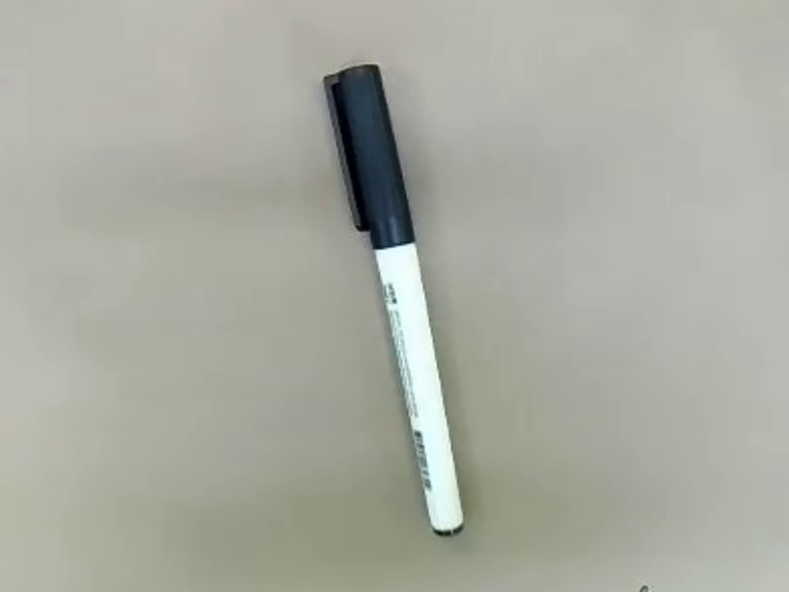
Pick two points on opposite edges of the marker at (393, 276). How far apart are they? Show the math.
True size ~ 13.8 cm
Edges: (350, 69), (448, 534)
Size in pixels = sqrt((448 - 350)**2 + (534 - 69)**2) = 475 px
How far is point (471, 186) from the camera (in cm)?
19.9
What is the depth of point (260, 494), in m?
0.23
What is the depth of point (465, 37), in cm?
18.7
